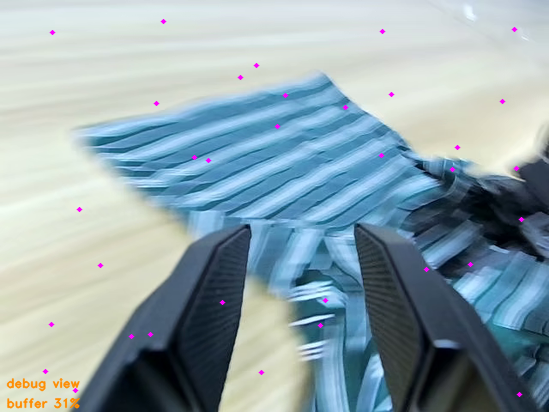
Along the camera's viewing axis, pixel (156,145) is 9.7 inches out.
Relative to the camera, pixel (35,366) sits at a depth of 6.0 inches.
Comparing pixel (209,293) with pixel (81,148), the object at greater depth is pixel (81,148).
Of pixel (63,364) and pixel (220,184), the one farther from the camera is pixel (220,184).
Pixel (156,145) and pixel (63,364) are 7.2 inches apart.
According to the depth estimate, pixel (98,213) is 8.2 inches from the camera.
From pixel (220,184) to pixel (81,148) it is 5.0 inches.
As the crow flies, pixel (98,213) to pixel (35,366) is 4.3 inches.
